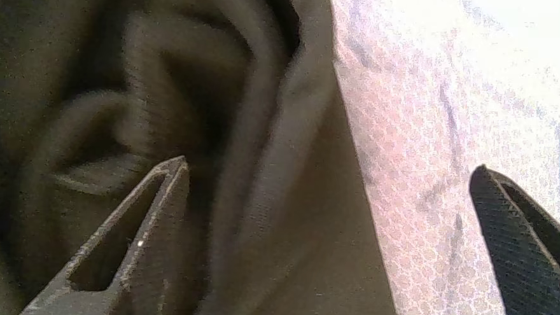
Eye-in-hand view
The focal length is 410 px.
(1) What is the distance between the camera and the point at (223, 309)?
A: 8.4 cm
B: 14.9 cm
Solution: B: 14.9 cm
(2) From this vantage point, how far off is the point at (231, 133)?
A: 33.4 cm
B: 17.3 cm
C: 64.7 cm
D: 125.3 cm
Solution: B: 17.3 cm
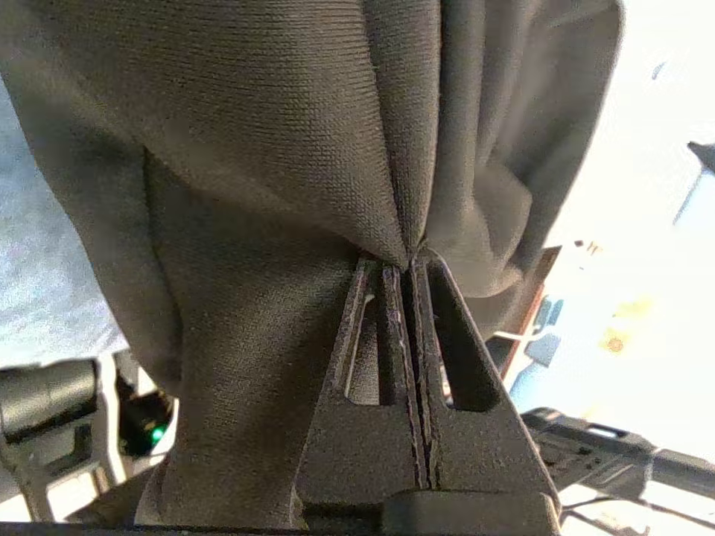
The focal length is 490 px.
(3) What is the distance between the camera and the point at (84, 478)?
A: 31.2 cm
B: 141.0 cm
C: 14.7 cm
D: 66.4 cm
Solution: D: 66.4 cm
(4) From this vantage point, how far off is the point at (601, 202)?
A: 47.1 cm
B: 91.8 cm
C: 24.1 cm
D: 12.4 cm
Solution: B: 91.8 cm
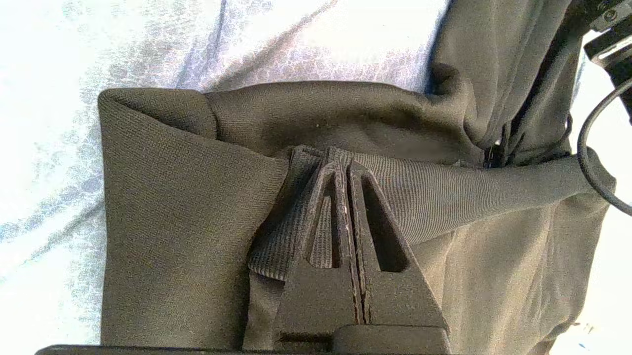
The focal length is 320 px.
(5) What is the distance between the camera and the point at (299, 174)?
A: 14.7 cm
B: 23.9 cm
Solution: A: 14.7 cm
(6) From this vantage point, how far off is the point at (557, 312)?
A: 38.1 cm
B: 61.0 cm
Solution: A: 38.1 cm
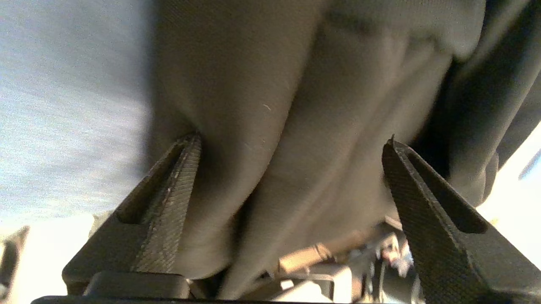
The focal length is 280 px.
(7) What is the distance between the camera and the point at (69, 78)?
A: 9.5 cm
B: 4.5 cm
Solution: A: 9.5 cm
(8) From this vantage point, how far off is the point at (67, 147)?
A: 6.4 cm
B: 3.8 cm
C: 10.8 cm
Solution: C: 10.8 cm
